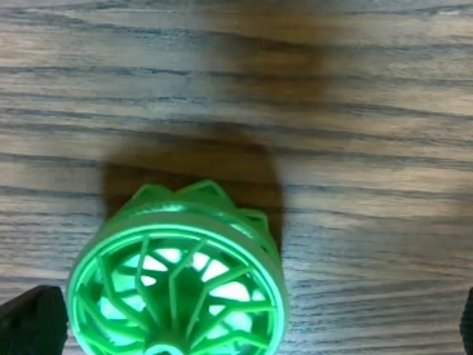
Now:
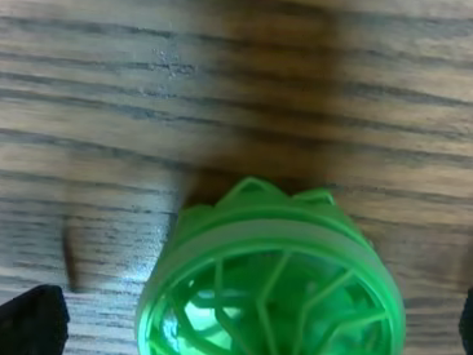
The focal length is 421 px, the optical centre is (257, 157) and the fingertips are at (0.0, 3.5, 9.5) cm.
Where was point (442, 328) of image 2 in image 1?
[433, 307]
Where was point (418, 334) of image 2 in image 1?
[411, 314]
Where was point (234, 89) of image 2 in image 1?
[240, 114]
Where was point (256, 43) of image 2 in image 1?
[255, 75]
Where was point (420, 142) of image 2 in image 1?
[399, 148]
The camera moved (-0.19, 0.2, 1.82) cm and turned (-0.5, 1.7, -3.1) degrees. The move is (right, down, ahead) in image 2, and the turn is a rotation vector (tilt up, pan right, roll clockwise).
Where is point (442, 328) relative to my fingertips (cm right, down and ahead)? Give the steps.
Same point in image 1: (433, 307)
Lens distortion: small
Without the rotation = (433, 307) rotated by (0.5, -1.7, 3.1) degrees = (410, 310)
Shift in x = 410 - 442 = -32 px
Pixels from centre = 410 - 257 = 153 px
Depth = (focal length * move right - pixels from centre * move ahead) / shift = (421 * (-0.19) - 153 * 1.82) / (-32) = (-79.99 - 278.46) / (-32) = -358.45 / (-32) = 11.2 cm
Right of the camera = (x - centre x) * depth / focal length = (442 - 257) * 11.2 / 421 = 4.9 cm
Down from the camera = (y - centre y) * depth / focal length = (328 - 157) * 11.2 / 421 = 4.5 cm
From the fingertips = (right, down, depth) - fingertips = (4.9, 4.5, 11.2) - (0.0, 3.5, 9.5) = (4.9, 1.0, 1.7) cm
Between the fingers? maybe
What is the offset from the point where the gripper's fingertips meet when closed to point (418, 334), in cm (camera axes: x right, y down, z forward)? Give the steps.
Same point in image 1: (411, 314)
Lens distortion: small
Without the rotation = (411, 314) rotated by (0.5, -1.7, 3.1) degrees = (388, 316)
Shift in x = 388 - 418 = -30 px
Pixels from centre = 388 - 257 = 131 px
Depth = (focal length * move right - pixels from centre * move ahead) / shift = (421 * (-0.19) - 131 * 1.82) / (-30) = (-79.99 - 238.42) / (-30) = -318.41 / (-30) = 10.6 cm
Right of the camera = (x - centre x) * depth / focal length = (418 - 257) * 10.6 / 421 = 4.1 cm
Down from the camera = (y - centre y) * depth / focal length = (334 - 157) * 10.6 / 421 = 4.5 cm
From the fingertips = (right, down, depth) - fingertips = (4.1, 4.5, 10.6) - (0.0, 3.5, 9.5) = (4.1, 1.0, 1.1) cm
Between the fingers? maybe
